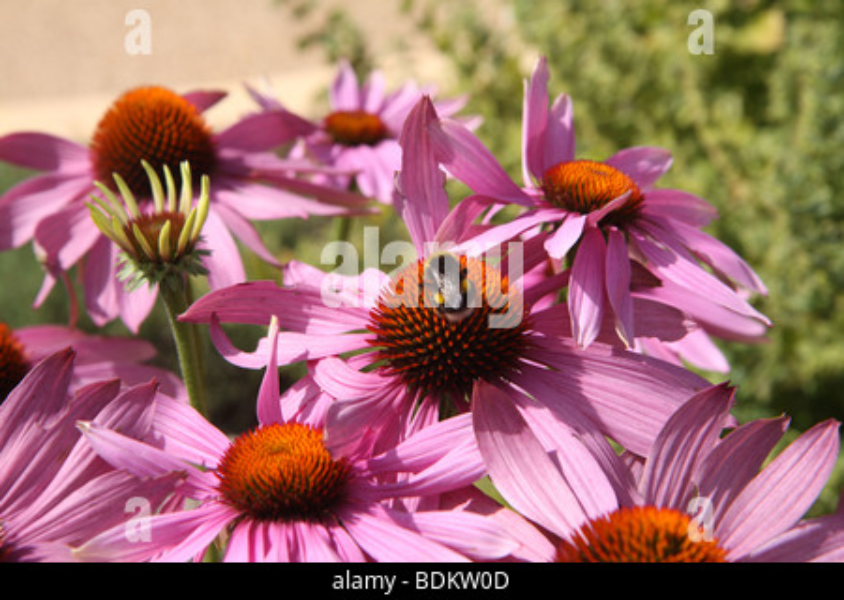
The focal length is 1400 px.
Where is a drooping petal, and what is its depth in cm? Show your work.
Location: (278, 304)
Endpoints: (194, 302), (368, 315)
Size in the image = sqrt((368 - 194)**2 + (315 - 302)**2) = 174 px
Physical size ~ 3.7 cm
Depth = focal length * physical size / size in the image = 1400 * 3.7 / 174 = 29.8 cm
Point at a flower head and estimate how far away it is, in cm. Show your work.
Location: (302, 494)
Endpoints: (100, 452), (505, 531)
Size in the image = sqrt((505 - 100)**2 + (531 - 452)**2) = 413 px
Physical size ~ 7.9 cm
Depth = focal length * physical size / size in the image = 1400 * 7.9 / 413 = 26.8 cm
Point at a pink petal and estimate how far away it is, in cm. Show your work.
Location: (612, 389)
Endpoints: (524, 368), (683, 402)
Size in the image = sqrt((683 - 524)**2 + (402 - 368)**2) = 163 px
Physical size ~ 3.4 cm
Depth = focal length * physical size / size in the image = 1400 * 3.4 / 163 = 29.2 cm
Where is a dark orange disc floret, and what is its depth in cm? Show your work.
Location: (640, 539)
Endpoints: (557, 546), (715, 540)
Size in the image = sqrt((715 - 557)**2 + (546 - 540)**2) = 158 px
Physical size ~ 2.8 cm
Depth = focal length * physical size / size in the image = 1400 * 2.8 / 158 = 24.8 cm
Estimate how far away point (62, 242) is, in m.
0.362
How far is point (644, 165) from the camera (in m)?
0.349
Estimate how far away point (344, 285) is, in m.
0.317
